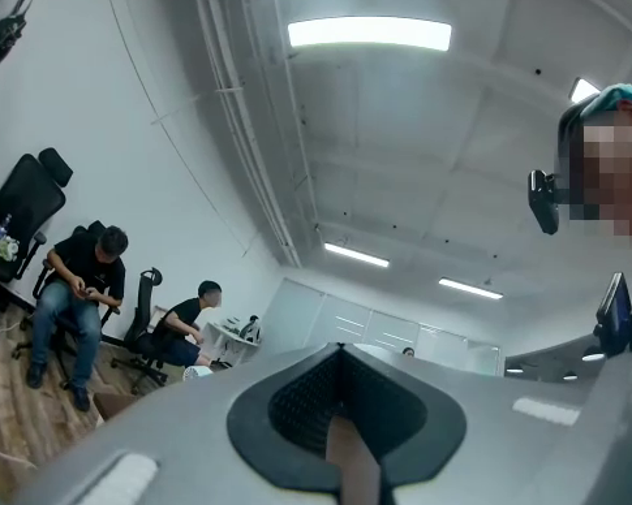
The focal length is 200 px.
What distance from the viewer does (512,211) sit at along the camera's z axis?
2145mm

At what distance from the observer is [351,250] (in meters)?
3.404

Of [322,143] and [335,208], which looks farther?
[335,208]

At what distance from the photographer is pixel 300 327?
3965 millimetres

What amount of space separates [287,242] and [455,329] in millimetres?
3989

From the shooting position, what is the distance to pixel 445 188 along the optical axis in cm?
252.1

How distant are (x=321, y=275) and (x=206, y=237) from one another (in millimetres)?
2672

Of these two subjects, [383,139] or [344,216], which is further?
[344,216]

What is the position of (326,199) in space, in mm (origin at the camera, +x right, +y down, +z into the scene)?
(202, -1076, 3919)

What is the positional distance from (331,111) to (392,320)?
393.5 cm

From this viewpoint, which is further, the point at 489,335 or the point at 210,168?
the point at 489,335

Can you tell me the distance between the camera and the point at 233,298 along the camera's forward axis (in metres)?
3.453

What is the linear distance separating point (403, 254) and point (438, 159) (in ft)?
7.183

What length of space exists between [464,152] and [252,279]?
13.516ft

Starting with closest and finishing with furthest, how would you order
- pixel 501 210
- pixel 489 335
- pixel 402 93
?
pixel 402 93 < pixel 501 210 < pixel 489 335

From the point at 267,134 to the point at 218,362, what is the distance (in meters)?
4.141

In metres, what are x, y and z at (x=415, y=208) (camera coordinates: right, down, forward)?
(1.710, -0.768, 3.118)

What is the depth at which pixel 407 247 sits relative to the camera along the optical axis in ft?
11.746

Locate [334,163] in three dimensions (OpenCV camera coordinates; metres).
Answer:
(0.271, -1.422, 2.957)

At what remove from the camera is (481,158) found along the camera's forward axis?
1901 millimetres

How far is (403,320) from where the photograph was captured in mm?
3743

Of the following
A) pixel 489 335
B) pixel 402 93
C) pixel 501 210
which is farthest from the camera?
pixel 489 335

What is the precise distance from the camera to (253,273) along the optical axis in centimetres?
384.4
